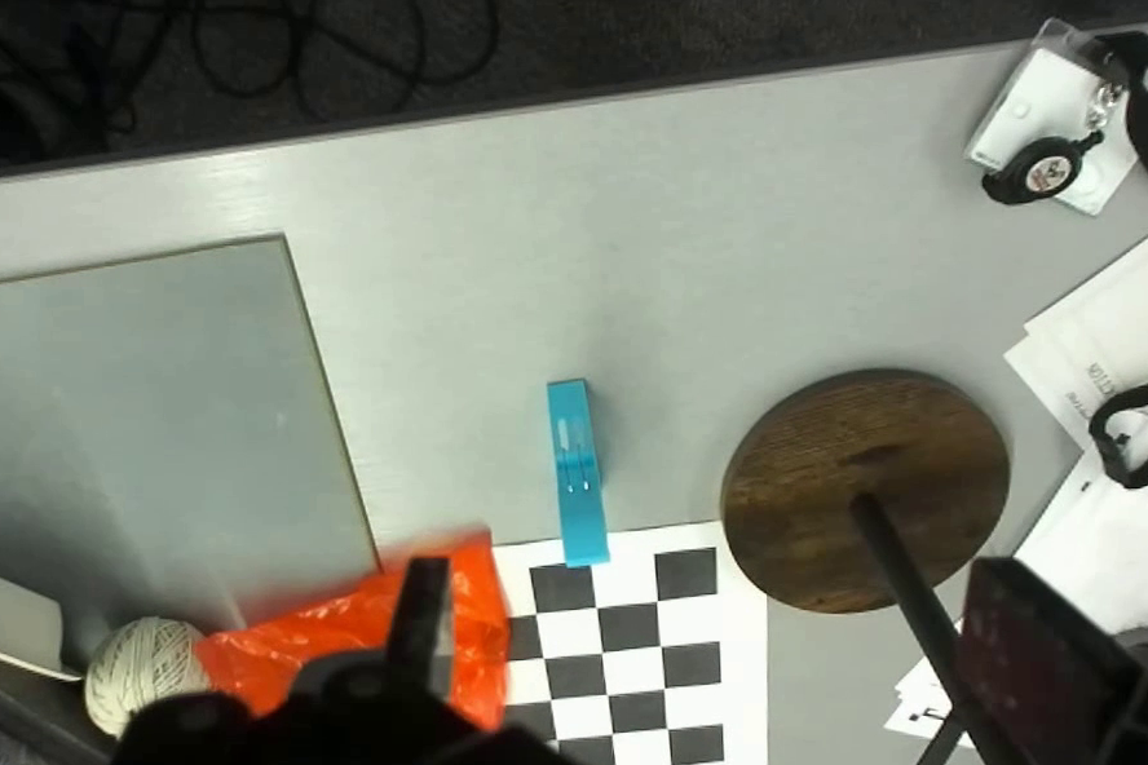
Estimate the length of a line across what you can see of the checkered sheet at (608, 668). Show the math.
True size ≈ 17.6 cm
Opposite edges: (510, 677), (765, 656)
Size in pixels = √((765 − 510)² + (677 − 656)²) = 256 px
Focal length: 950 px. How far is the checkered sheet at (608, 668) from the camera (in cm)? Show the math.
Distance = focal length × true size ÷ size in pixels = 950 × 17.6 ÷ 256 = 65.3 cm
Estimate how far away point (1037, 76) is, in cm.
44.5
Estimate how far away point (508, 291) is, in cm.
51.4
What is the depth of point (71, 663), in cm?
66.4
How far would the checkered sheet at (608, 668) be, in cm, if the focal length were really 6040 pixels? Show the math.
Distance = focal length × true size ÷ size in pixels = 6040 × 17.6 ÷ 256 = 415.3 cm
